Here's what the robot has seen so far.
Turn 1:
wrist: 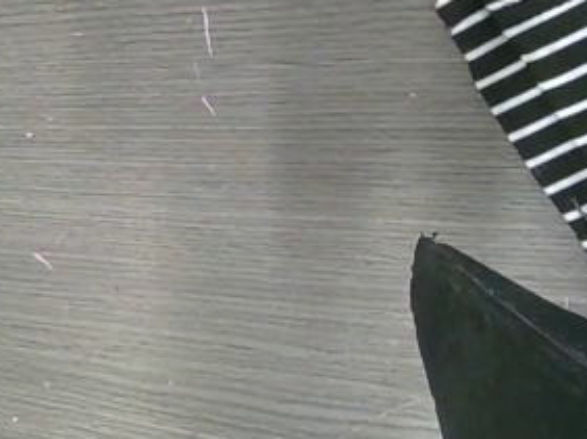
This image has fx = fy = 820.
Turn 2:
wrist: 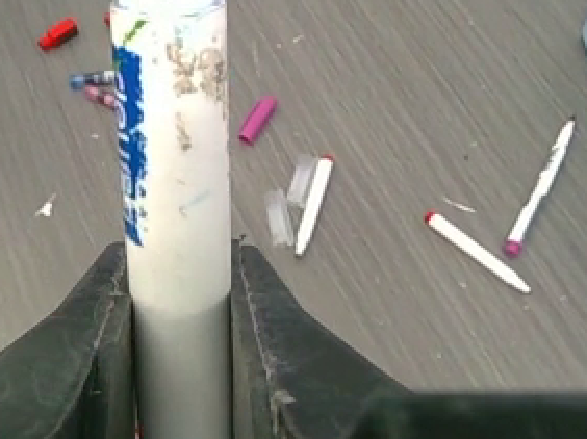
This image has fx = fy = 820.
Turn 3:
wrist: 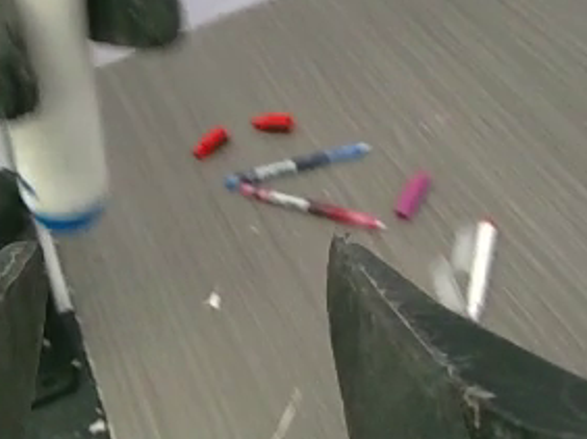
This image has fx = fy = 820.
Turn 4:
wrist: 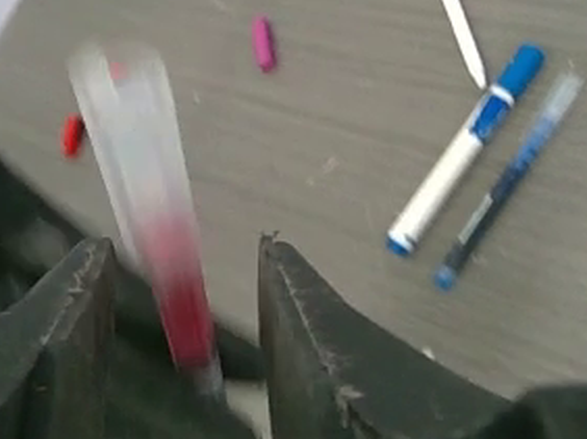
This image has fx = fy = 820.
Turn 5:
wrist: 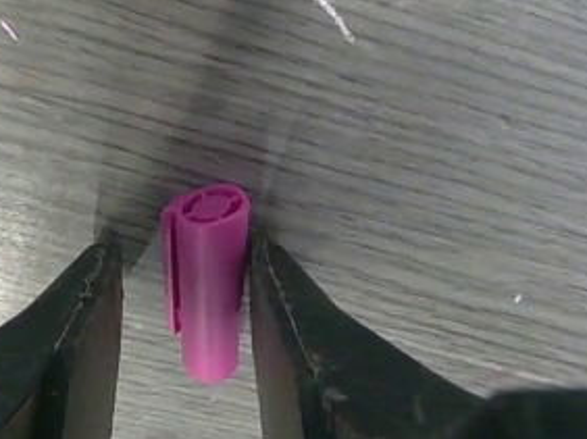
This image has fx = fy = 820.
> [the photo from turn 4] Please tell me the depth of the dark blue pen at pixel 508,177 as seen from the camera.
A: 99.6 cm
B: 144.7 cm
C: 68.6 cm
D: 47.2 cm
D
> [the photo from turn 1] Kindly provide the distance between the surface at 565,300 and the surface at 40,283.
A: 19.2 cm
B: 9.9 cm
A
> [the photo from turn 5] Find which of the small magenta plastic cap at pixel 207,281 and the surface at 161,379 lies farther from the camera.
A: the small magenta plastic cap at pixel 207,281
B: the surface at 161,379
B
